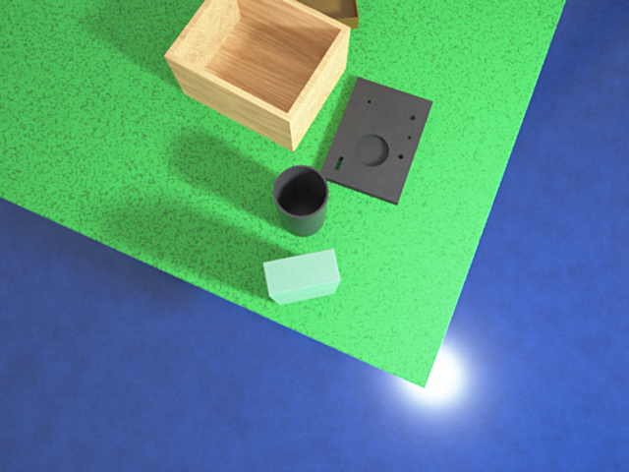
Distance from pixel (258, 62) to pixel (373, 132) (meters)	0.218
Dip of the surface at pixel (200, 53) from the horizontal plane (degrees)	90
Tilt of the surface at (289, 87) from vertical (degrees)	90
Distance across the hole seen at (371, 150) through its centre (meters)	0.053
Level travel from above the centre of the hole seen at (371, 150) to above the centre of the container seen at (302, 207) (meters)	0.143
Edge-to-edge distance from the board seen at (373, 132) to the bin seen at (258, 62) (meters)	0.027
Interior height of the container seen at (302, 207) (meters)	0.104
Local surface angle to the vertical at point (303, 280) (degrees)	90
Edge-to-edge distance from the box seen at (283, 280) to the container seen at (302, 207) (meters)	0.051
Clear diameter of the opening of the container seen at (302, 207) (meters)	0.064
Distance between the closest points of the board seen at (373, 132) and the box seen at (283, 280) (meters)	0.125
